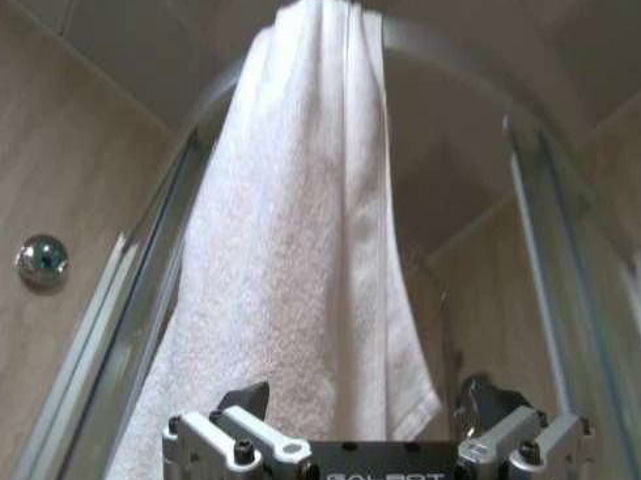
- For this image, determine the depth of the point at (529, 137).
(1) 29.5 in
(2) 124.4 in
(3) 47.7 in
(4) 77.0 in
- 1
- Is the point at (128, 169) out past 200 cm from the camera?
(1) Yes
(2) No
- 2
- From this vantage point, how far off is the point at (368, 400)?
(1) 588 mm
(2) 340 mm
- 2
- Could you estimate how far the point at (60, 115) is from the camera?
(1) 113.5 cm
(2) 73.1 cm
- 1
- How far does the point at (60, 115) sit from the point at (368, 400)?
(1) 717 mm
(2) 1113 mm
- 2
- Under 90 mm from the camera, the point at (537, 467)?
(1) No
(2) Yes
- 1
